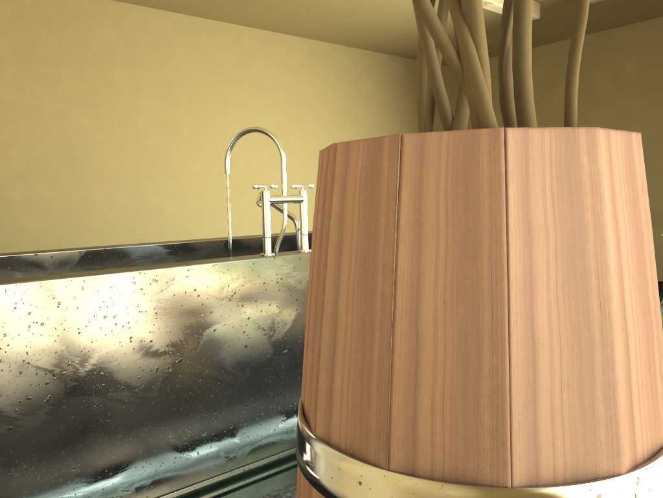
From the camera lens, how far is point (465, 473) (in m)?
0.26

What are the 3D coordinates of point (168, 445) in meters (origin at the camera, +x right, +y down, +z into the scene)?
(-0.50, 0.63, 1.76)

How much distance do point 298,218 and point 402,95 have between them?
2206mm

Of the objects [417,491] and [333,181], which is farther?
[333,181]

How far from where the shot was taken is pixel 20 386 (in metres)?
1.49

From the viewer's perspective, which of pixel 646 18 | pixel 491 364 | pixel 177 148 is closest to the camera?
pixel 491 364

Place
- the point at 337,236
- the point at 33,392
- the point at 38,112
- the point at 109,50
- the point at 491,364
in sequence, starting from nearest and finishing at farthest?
1. the point at 491,364
2. the point at 337,236
3. the point at 33,392
4. the point at 38,112
5. the point at 109,50

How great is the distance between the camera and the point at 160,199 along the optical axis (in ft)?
17.1

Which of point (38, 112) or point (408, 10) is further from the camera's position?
point (408, 10)

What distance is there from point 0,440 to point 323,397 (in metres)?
1.50

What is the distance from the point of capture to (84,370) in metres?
1.59

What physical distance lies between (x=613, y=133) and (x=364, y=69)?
675 centimetres

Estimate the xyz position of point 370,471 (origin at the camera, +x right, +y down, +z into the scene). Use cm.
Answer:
(2, 11, 27)

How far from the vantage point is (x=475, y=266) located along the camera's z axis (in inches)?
10.1

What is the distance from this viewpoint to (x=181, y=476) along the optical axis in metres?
1.79

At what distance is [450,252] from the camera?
260 millimetres

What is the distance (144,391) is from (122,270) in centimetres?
37

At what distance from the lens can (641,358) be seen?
277 mm

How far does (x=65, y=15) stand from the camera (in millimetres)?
4640

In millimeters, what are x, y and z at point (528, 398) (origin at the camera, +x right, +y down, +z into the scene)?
(86, 70, 253)

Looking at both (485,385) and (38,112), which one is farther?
(38,112)

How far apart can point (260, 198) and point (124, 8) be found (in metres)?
3.62

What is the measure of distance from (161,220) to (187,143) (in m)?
0.76
